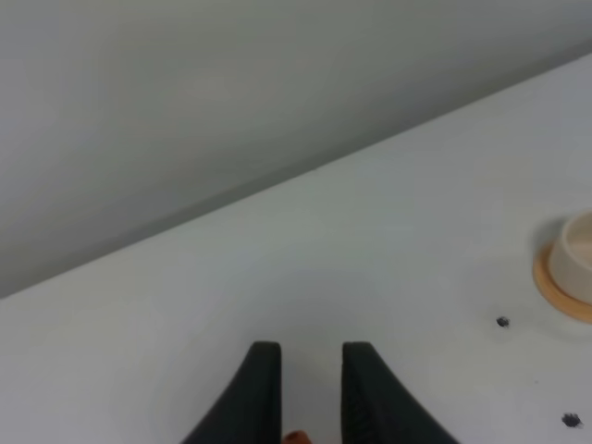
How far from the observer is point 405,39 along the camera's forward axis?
1.684ft

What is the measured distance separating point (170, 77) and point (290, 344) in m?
0.223

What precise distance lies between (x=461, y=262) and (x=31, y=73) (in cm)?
32.8

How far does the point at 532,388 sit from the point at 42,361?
335 millimetres

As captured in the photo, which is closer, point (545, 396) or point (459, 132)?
point (545, 396)

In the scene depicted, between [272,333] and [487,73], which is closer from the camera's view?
[272,333]

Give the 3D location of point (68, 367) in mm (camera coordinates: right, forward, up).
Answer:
(-163, 407, -107)

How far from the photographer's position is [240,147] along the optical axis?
0.529m

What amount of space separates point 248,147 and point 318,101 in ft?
0.259

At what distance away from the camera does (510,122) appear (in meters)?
0.505

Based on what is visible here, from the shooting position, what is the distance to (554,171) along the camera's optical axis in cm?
46.1

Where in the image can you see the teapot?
[296, 437]

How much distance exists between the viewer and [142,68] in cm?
42.0

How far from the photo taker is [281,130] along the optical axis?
53.5 cm

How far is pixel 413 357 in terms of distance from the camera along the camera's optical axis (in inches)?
14.53

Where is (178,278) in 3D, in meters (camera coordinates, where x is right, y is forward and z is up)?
(-0.093, 0.444, -0.048)

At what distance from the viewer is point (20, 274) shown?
1.754ft
